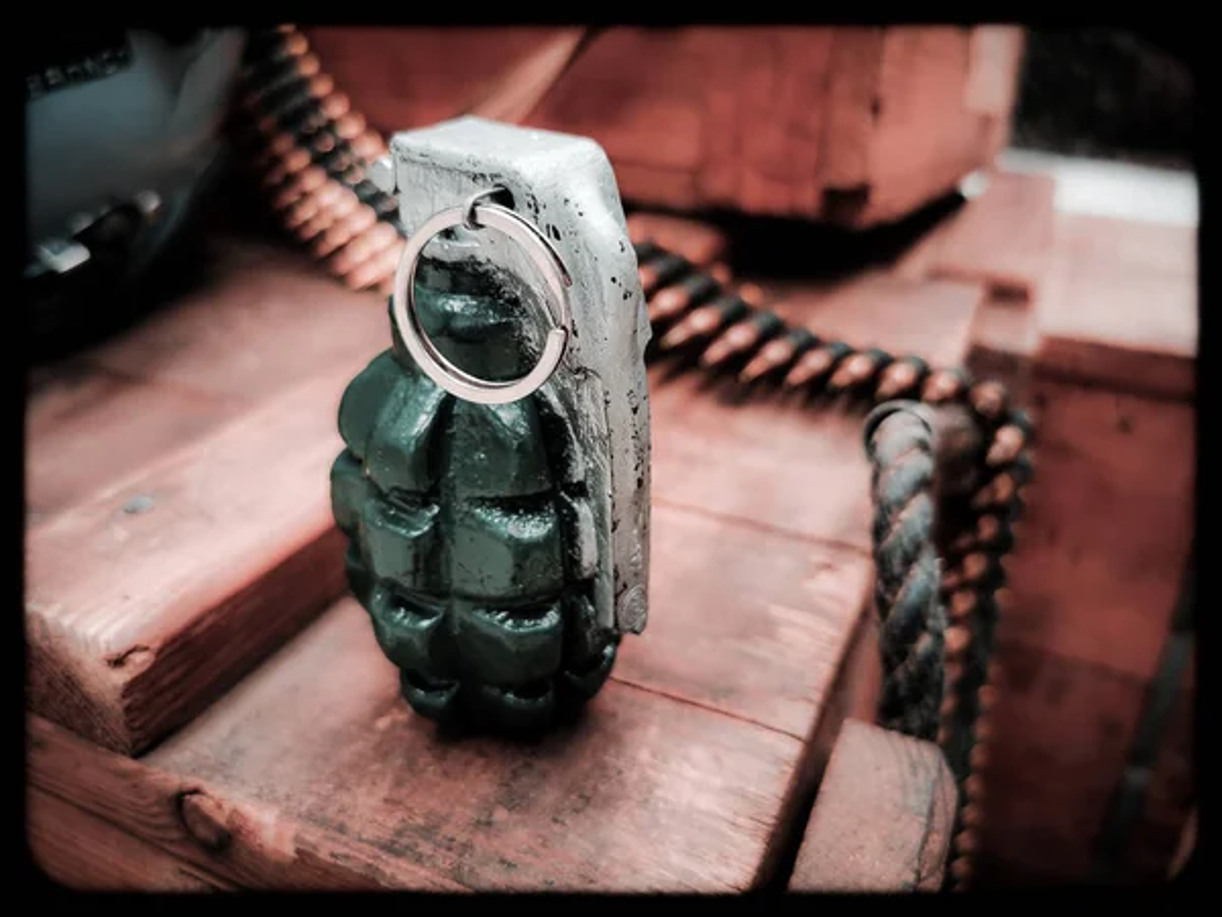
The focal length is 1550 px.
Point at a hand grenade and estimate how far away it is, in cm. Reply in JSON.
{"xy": [497, 430], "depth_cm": 27.0}
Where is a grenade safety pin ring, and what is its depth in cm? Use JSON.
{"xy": [428, 347], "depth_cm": 26.4}
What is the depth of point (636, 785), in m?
0.296
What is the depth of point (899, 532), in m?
0.323
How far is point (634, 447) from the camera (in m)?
0.271
